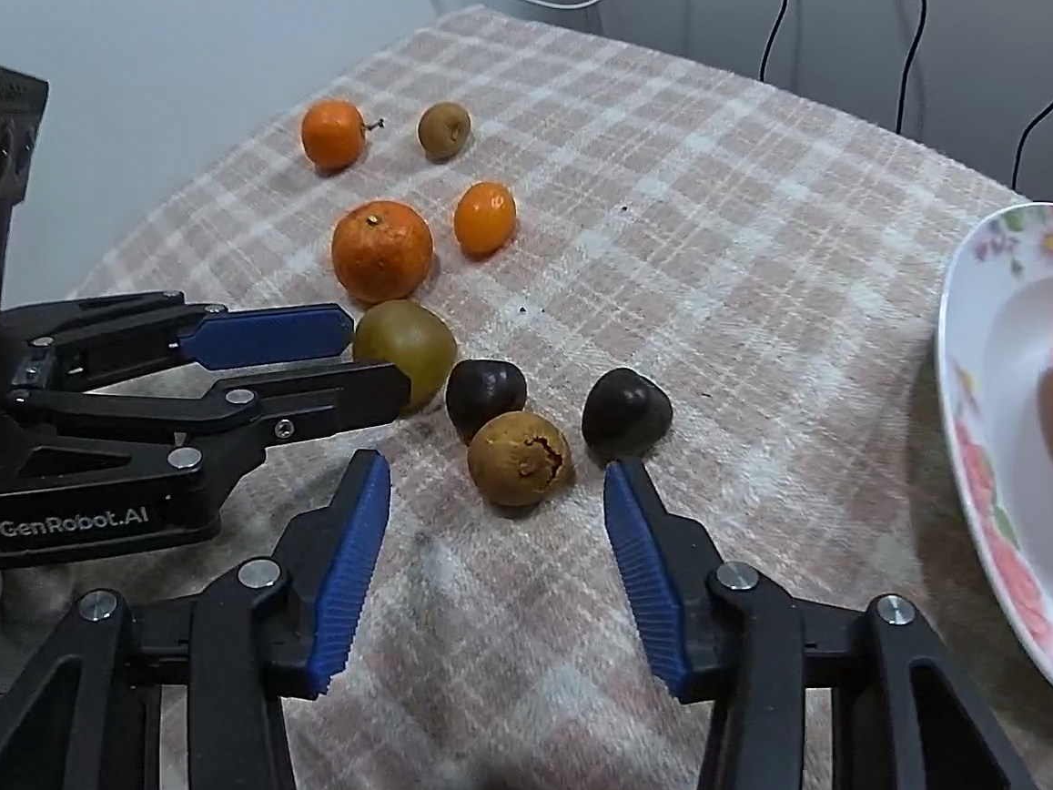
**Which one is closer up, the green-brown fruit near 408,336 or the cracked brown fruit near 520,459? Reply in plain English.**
The closer one is the cracked brown fruit.

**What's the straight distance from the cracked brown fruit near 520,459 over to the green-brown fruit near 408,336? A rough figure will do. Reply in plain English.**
Roughly 5 cm.

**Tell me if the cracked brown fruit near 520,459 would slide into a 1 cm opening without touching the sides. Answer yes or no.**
No

